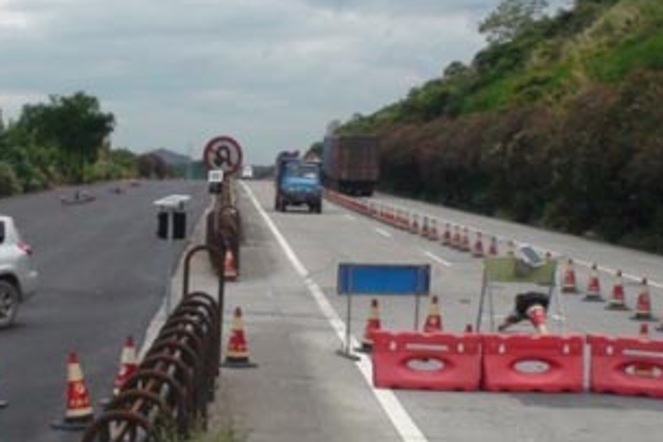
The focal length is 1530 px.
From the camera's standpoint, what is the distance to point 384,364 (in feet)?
52.1

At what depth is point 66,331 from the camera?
67.8 ft

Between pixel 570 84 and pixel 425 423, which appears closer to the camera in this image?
pixel 425 423

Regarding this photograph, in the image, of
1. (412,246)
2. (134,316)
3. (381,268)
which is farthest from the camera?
(412,246)

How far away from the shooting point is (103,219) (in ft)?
179

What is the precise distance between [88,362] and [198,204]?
52.3m

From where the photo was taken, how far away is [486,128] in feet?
236

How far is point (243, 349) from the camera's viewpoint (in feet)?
56.8

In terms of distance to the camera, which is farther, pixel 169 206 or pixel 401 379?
pixel 169 206

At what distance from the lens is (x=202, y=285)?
28876 mm

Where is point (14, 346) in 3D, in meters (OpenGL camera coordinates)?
(-3.93, -1.56, -18.78)

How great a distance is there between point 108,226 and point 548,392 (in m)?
35.9

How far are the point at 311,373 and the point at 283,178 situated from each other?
46.1 metres

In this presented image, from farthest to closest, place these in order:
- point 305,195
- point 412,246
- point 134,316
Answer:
point 305,195, point 412,246, point 134,316

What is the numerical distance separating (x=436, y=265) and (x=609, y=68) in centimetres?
3823

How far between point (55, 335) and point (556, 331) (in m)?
6.95

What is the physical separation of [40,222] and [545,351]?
39114mm

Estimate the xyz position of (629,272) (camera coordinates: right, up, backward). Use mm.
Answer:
(6552, -1129, -34511)

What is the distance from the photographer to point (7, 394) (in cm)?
1469

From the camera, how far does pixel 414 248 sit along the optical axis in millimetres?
41022

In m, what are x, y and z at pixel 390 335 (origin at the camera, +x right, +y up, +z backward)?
(0.61, -1.19, -16.02)

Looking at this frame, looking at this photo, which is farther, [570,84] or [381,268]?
[570,84]

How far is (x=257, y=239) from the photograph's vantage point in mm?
43310
